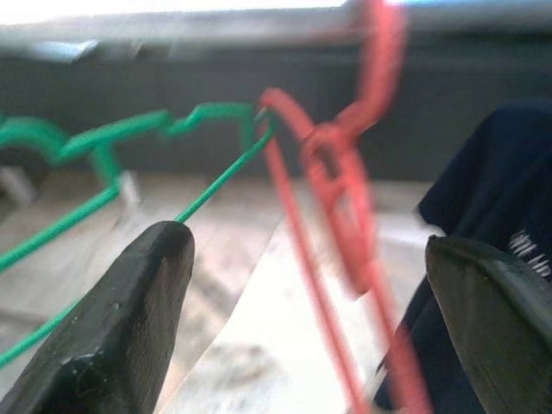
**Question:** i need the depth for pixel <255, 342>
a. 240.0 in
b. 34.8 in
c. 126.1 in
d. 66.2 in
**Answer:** b

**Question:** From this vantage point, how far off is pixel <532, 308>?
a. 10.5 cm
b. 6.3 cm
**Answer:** b

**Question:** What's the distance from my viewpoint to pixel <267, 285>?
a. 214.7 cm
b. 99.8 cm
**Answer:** b

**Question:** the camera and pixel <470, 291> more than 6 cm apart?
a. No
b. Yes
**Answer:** b

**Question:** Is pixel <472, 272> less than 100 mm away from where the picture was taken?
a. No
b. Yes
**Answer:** b

